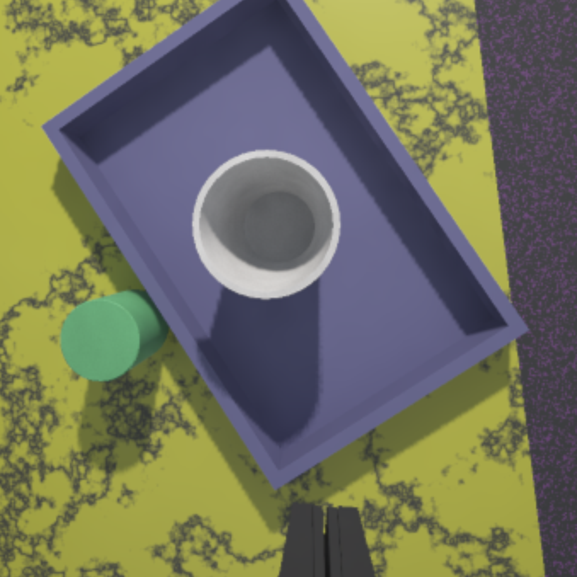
How far does the camera sit from the tray at <383, 268>? [centimeters] No need to be exact.
Answer: 34 cm
Identify the one closer to the camera: the cylinder at <113, 334> or pixel <164, 480>.
Answer: The cylinder at <113, 334>
Camera-to-cup at <266, 223> range? [centimeters] No need to be exact.
Answer: 34 cm
